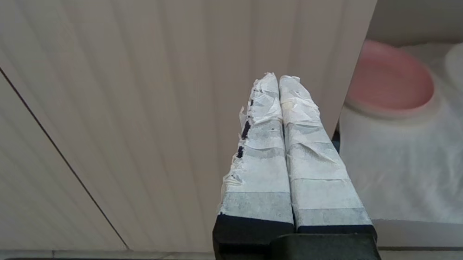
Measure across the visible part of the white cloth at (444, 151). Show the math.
Actual size ≈ 37.8 cm
Opposite edges: (444, 46), (444, 222)
Size in pixels = 222 - 46 = 176 px
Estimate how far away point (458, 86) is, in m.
0.58
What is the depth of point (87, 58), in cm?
33.6
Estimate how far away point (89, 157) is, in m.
0.47
